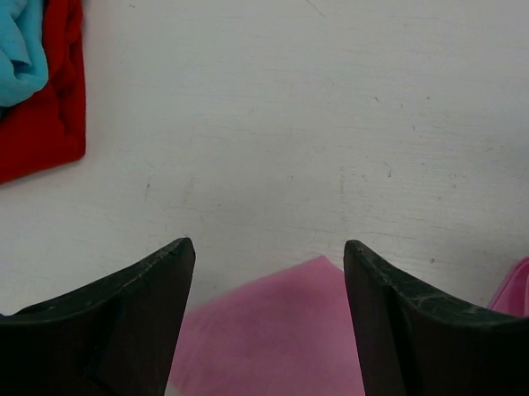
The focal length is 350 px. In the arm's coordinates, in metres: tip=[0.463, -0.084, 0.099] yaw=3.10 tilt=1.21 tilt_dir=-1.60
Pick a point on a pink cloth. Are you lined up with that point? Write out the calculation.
Pink cloth: at (265, 351)
Where the gripper would land if it went straight down: (277, 273)
Offset right in the image ≈ -0.007 m
Offset up in the image ≈ -0.046 m
Image right, in the arm's axes = (cos(yaw), sin(yaw)) = (cos(3.10), sin(3.10)) = (-0.999, 0.042)
Image up, in the arm's axes = (-sin(yaw), cos(yaw)) = (-0.042, -0.999)
Move = offset right * image right + offset up * image up = -0.007 * (-0.999, 0.042) + (-0.046) * (-0.042, -0.999) = (0.009, 0.046) m
Target = tip + move = (0.463, -0.084) + (0.009, 0.046) = (0.472, -0.038) m
Distance to move = sqrt(0.009^2 + 0.046^2) = 0.047 m
Lined up (within 0.02 m)? 0.047 >= 0.02, so no
